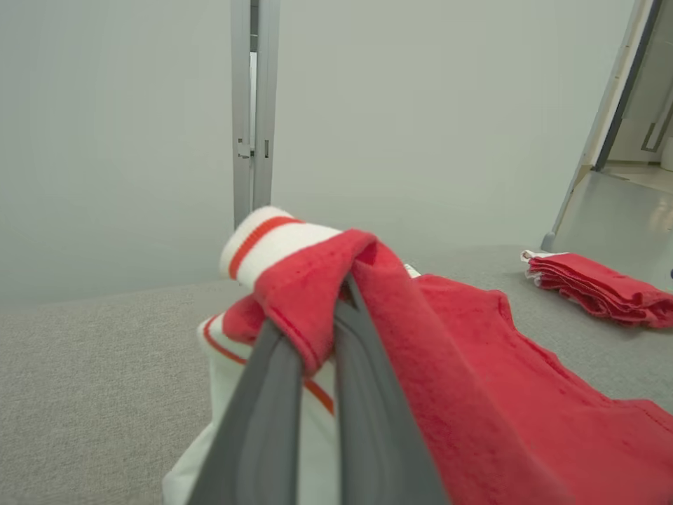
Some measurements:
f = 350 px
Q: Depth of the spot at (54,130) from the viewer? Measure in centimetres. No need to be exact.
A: 49 centimetres.
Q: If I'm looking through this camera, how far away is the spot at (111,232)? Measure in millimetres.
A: 595 millimetres.
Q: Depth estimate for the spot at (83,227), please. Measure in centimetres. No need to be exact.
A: 57 centimetres.
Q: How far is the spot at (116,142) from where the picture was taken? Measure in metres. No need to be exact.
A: 0.54 metres.
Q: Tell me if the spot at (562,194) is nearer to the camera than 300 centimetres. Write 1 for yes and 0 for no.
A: 1
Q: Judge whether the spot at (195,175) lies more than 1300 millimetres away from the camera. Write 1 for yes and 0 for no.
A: 0
